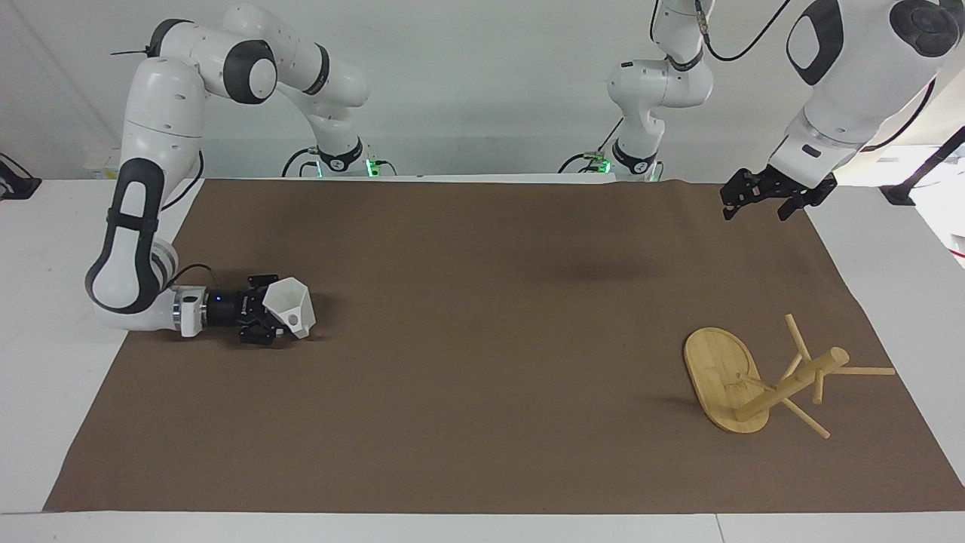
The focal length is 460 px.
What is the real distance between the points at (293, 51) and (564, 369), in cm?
83.7
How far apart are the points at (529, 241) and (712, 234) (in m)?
0.451
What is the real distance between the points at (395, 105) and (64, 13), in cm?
102.6
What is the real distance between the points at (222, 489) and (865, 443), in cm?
116.5
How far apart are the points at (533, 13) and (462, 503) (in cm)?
142.3
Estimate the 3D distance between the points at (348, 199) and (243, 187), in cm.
28.2
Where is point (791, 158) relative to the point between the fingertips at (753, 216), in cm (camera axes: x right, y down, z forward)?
-6.3, -4.8, -19.1
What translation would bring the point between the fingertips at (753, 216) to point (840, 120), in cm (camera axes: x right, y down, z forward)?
-2.6, -8.6, -22.1
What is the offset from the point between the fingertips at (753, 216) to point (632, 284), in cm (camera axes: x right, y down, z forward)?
-10.5, 12.2, 29.2
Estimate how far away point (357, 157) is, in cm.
130.3
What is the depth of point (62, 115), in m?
1.720
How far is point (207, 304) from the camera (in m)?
0.885
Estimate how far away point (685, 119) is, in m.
1.846
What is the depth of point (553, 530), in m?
0.770
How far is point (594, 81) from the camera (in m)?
1.694
